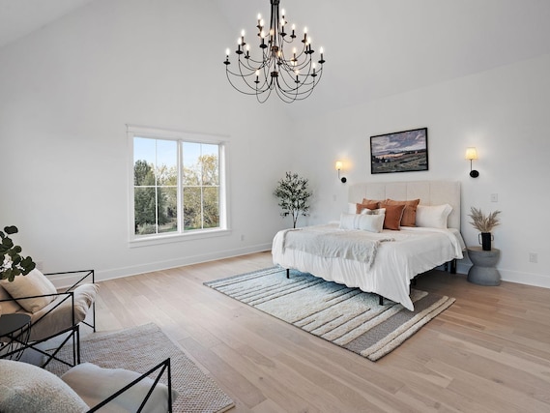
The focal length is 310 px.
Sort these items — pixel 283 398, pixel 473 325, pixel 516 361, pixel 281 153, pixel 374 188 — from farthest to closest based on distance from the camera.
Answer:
1. pixel 281 153
2. pixel 374 188
3. pixel 473 325
4. pixel 516 361
5. pixel 283 398

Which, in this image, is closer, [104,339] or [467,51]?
[104,339]

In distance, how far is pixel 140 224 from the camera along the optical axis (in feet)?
15.1

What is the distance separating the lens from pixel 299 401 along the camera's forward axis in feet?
5.83

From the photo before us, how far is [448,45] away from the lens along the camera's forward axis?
409 cm

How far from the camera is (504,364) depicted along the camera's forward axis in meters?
2.16

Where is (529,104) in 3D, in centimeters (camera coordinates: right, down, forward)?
(312, -125, 389)

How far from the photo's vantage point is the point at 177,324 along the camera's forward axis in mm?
2810

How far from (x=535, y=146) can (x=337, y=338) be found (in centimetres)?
348

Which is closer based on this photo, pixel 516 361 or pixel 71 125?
pixel 516 361

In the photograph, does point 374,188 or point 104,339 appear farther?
point 374,188

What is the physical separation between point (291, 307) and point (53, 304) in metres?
2.08

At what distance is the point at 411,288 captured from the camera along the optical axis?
3.73 metres

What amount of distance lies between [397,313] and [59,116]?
4544 mm

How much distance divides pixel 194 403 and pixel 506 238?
14.0 feet

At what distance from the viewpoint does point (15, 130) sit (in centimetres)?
348

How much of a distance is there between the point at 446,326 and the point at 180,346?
2.28 metres

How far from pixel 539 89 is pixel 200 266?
16.8 ft

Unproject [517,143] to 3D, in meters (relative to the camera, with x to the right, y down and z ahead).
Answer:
(3.05, -0.79, 3.98)

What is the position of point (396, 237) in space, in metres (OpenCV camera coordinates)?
(1.42, 0.36, 3.64)

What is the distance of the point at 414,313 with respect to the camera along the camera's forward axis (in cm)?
297

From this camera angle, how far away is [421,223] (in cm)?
446

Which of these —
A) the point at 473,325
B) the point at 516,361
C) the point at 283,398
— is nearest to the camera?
the point at 283,398
